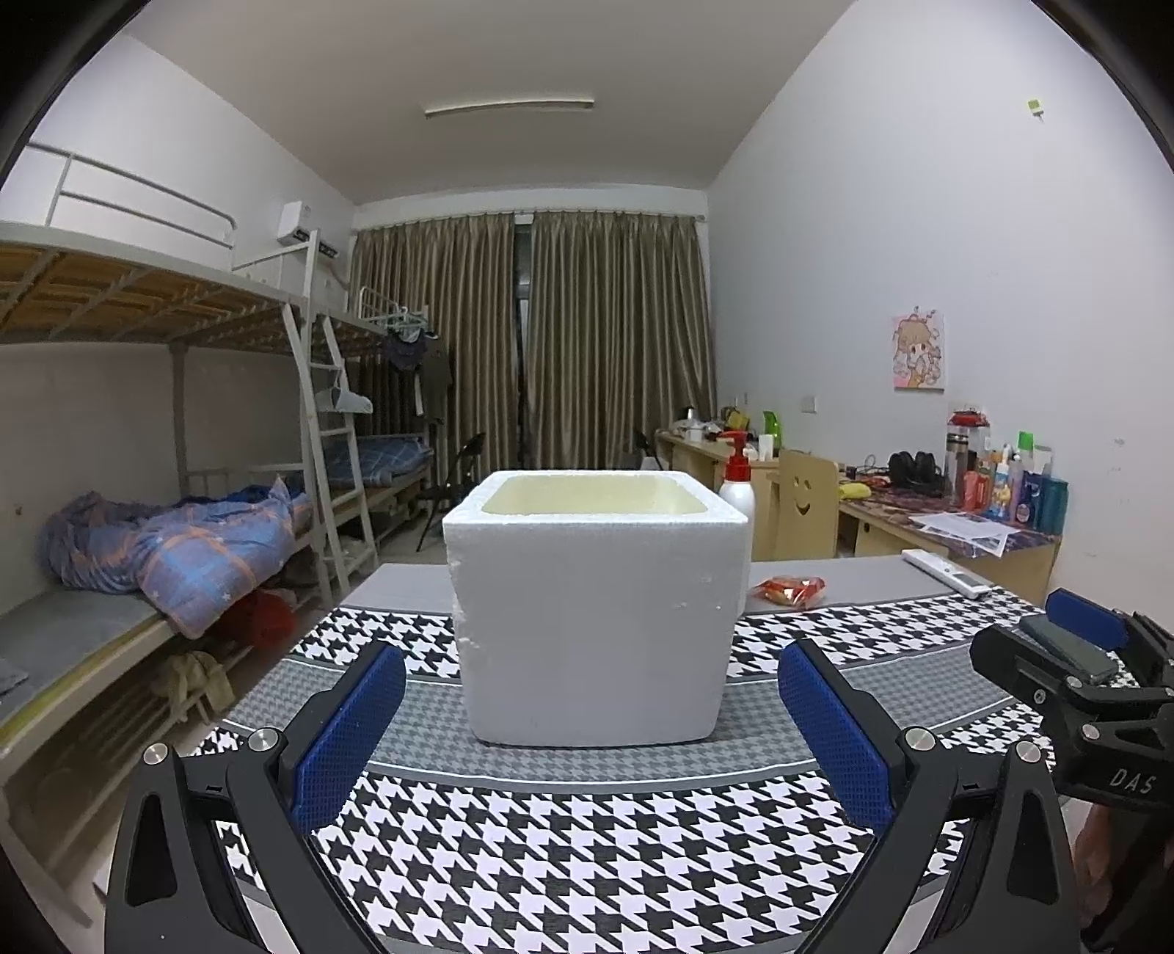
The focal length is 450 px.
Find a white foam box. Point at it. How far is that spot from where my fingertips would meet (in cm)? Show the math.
Where the fingertips would meet: at (590, 630), depth: about 13.1 cm
White foam box: at (595, 610), depth: about 25.0 cm
Forward = object depth - fingertip depth = 25.0 - 13.1 = 11.9 cm
Right of the fingertips: about 0.3 cm
Down from the fingertips: about 2.0 cm
Straight-line distance = sqrt(forward^2 + right^2 + down^2) = sqrt(11.9^2 + 0.3^2 + 2.0^2) = 12.1 cm
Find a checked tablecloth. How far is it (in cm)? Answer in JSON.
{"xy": [588, 845], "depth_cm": 19.6}
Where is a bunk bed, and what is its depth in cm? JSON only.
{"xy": [218, 548], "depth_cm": 100.2}
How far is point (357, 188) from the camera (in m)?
2.913
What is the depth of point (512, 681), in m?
0.260
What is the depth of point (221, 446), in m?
2.048
